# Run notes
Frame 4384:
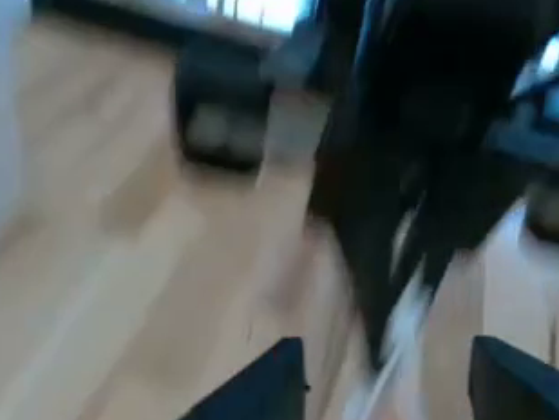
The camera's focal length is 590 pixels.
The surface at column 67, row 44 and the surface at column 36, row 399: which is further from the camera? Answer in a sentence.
Comparing how far the surface at column 67, row 44 and the surface at column 36, row 399 are from the camera, the farther is the surface at column 67, row 44.

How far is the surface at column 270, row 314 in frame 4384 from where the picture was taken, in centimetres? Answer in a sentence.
In camera coordinates, the surface at column 270, row 314 in frame 4384 has a depth of 39.6 cm.

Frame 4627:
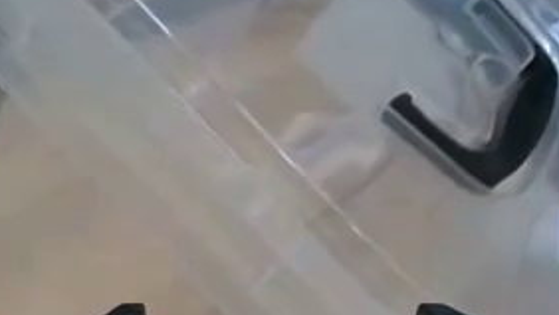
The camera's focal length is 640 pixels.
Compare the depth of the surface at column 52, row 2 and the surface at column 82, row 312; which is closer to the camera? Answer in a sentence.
Comparing the surface at column 52, row 2 with the surface at column 82, row 312, the nearer to the camera is the surface at column 52, row 2.

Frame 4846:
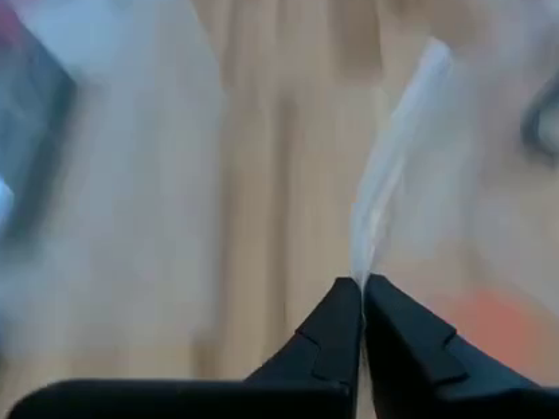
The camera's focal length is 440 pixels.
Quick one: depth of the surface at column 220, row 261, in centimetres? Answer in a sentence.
Along the camera's viewing axis, the surface at column 220, row 261 is 27.7 cm out.

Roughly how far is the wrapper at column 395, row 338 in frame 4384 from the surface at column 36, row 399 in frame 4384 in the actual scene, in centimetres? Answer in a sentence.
The direct distance between the wrapper at column 395, row 338 in frame 4384 and the surface at column 36, row 399 in frame 4384 works out to 22.6 cm.

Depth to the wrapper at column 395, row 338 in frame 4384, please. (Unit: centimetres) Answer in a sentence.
The wrapper at column 395, row 338 in frame 4384 lies at roughly 19.9 cm from the camera.

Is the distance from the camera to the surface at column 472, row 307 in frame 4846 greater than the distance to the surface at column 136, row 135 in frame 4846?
No.

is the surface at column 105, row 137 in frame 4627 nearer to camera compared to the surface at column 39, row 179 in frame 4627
Yes.

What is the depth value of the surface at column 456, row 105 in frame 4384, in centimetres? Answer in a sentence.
The photo places the surface at column 456, row 105 in frame 4384 at a depth of 21.9 cm.

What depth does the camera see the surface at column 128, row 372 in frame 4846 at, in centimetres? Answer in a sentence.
The surface at column 128, row 372 in frame 4846 sits 25.7 cm from the camera.

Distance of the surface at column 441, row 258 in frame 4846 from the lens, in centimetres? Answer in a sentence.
In camera coordinates, the surface at column 441, row 258 in frame 4846 has a depth of 24.5 cm.

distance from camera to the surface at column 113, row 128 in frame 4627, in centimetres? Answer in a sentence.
The depth at the surface at column 113, row 128 in frame 4627 is 13.9 cm.

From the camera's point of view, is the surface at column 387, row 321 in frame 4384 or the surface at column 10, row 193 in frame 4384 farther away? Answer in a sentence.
Ranking the surface at column 10, row 193 in frame 4384 and the surface at column 387, row 321 in frame 4384 by depth, the farther comes out as the surface at column 10, row 193 in frame 4384.

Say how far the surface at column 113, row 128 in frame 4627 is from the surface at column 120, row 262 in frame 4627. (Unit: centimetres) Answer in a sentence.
Between the surface at column 113, row 128 in frame 4627 and the surface at column 120, row 262 in frame 4627, the distance is 15.4 cm.

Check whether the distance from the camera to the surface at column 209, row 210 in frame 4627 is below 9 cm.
No.

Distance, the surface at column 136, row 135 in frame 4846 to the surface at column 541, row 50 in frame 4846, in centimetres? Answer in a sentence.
The distance separating the surface at column 136, row 135 in frame 4846 and the surface at column 541, row 50 in frame 4846 is roughly 29.7 cm.

